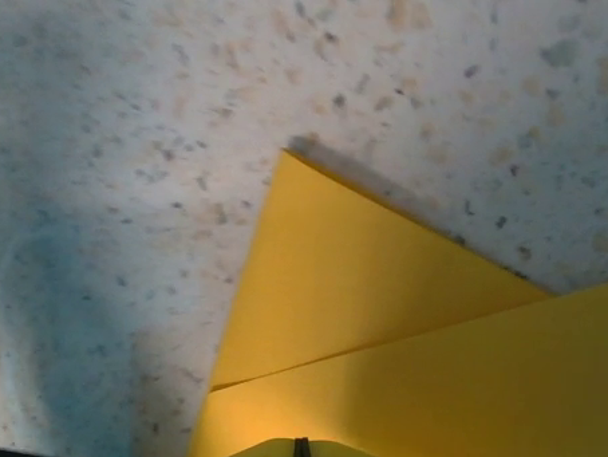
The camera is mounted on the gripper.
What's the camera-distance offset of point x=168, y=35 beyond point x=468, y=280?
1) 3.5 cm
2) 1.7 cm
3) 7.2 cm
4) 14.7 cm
1)
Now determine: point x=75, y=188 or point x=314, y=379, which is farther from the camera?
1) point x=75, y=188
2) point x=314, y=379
1)
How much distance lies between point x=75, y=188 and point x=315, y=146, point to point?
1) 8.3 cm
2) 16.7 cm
1)
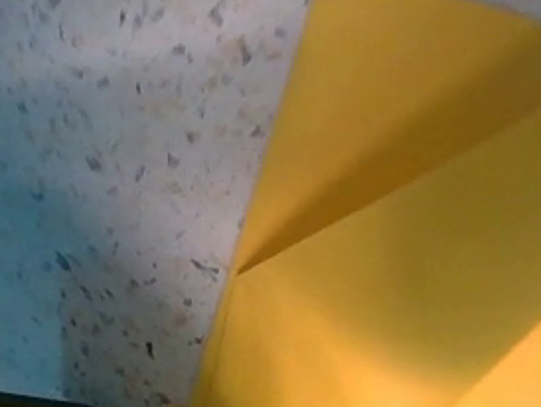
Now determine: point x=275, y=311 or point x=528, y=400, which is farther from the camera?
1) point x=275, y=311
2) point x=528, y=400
1)
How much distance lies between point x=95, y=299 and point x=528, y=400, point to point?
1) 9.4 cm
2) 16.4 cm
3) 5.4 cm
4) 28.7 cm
1)
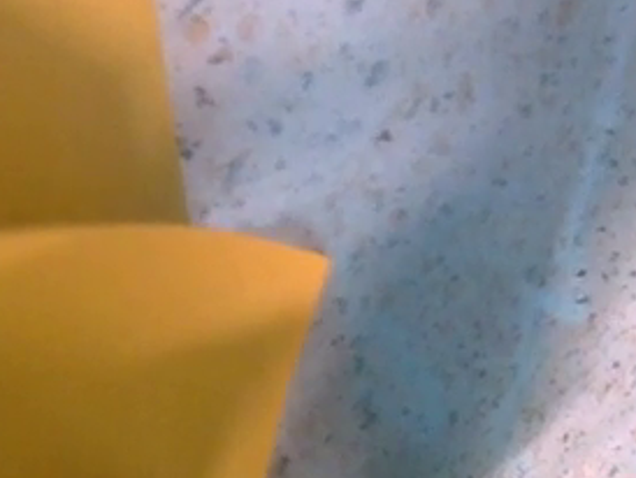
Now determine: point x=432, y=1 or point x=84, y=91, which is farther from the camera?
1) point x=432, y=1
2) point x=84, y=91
1)
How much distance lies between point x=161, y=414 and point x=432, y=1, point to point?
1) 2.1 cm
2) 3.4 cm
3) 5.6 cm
3)
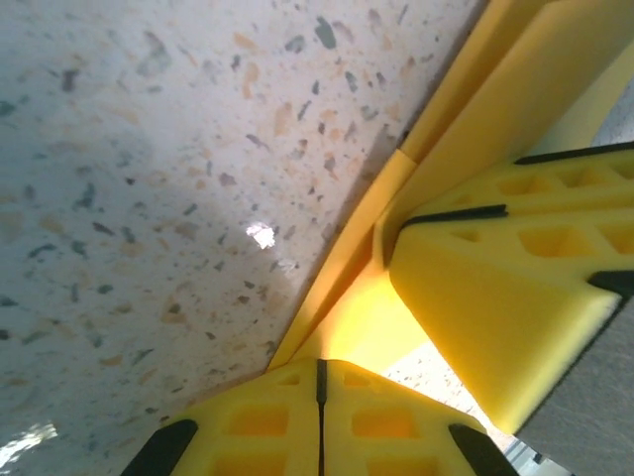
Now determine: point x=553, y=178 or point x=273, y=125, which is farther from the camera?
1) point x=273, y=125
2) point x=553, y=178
2)
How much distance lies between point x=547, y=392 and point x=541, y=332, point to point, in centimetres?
1.2 cm.
